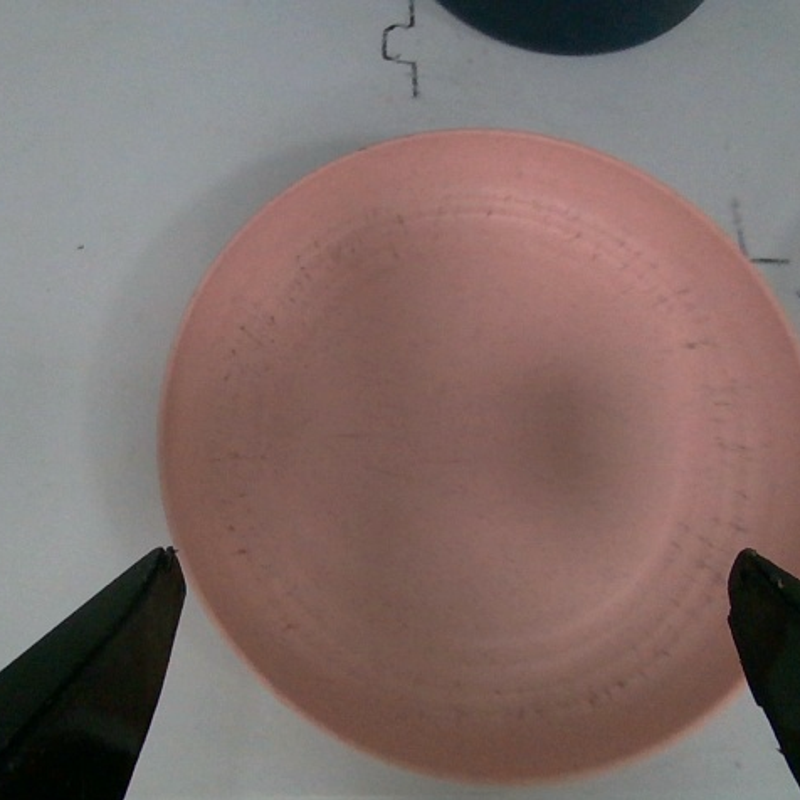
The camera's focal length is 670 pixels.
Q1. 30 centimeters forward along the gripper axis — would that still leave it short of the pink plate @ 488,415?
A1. no

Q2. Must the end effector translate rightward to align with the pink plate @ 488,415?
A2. yes

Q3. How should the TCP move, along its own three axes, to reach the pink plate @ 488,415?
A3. right by 3.1 centimeters / down by 5.7 centimeters / forward by 13.9 centimeters

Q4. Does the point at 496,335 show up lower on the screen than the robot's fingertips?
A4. no

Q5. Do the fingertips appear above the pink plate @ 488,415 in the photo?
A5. no

